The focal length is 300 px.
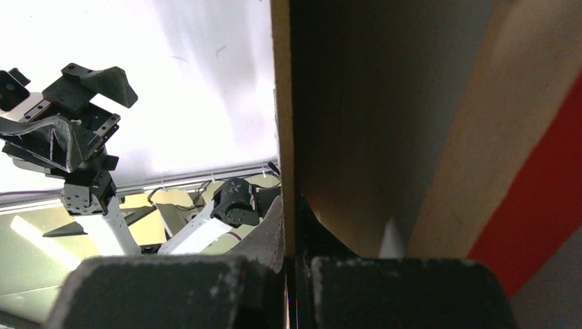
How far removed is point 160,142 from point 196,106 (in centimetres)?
17.4

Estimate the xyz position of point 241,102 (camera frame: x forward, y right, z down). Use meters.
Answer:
(0.794, -0.133, -0.165)

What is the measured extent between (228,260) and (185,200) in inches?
42.69

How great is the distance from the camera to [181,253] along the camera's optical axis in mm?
624

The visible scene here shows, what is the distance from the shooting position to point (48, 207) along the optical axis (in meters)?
0.952

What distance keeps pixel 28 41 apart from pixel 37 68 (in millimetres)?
63

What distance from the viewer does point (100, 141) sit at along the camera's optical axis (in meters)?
0.406

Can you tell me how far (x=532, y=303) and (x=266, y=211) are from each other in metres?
0.524

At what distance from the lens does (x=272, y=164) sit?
0.978 m

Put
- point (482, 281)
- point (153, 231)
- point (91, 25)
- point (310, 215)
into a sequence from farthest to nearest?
1. point (153, 231)
2. point (91, 25)
3. point (310, 215)
4. point (482, 281)

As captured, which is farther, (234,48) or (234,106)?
(234,106)

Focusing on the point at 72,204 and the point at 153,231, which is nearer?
the point at 72,204

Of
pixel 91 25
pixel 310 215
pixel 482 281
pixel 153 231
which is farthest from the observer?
pixel 153 231

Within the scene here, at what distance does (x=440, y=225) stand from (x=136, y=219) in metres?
1.109

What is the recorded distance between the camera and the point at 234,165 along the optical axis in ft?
3.209

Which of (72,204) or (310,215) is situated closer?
(310,215)

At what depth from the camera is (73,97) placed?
0.411m

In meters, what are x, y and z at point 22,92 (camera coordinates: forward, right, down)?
(0.402, -0.364, -0.097)

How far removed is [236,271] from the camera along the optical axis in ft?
0.109

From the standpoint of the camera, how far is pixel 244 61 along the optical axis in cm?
70.5

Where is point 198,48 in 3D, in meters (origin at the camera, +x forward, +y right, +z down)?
(0.665, -0.207, -0.259)

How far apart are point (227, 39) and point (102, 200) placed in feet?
1.360

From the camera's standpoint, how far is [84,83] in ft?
1.368
